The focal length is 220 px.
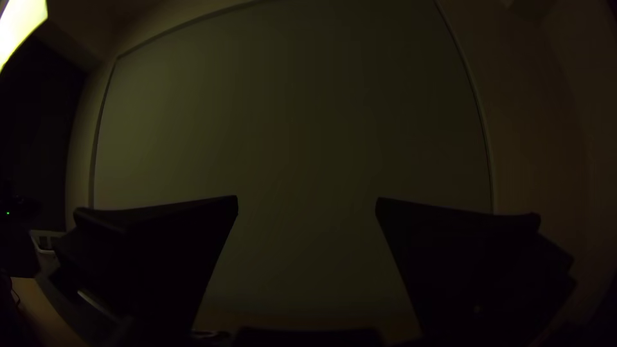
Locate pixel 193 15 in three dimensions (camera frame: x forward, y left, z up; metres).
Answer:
(0.899, 0.597, 0.690)

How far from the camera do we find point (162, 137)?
0.75 m

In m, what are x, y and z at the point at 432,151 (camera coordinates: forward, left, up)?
(0.609, -0.390, -0.014)

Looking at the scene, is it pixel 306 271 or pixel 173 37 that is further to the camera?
pixel 173 37

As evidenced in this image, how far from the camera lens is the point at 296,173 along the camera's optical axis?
64.7 centimetres

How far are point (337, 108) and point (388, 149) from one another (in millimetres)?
202

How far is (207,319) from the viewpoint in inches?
17.33

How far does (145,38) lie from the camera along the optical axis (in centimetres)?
93.9

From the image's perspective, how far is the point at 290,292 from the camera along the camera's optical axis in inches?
21.73

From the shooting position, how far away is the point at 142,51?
0.94 m

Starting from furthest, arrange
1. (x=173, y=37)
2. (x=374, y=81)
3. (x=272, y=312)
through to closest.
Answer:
1. (x=173, y=37)
2. (x=374, y=81)
3. (x=272, y=312)

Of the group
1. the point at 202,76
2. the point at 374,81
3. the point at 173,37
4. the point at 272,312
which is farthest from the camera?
the point at 173,37

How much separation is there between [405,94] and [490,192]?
458 millimetres

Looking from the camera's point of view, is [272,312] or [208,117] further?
[208,117]

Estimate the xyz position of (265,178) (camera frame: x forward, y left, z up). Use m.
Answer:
(0.655, 0.127, -0.098)

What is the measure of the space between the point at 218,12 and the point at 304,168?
867mm

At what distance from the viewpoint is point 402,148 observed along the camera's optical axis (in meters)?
0.62

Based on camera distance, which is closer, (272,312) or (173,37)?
(272,312)

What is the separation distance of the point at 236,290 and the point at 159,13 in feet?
5.11

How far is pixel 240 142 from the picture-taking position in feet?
2.28

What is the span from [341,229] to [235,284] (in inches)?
15.07

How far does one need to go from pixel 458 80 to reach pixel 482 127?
0.645 ft

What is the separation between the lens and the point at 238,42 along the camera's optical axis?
0.82 metres
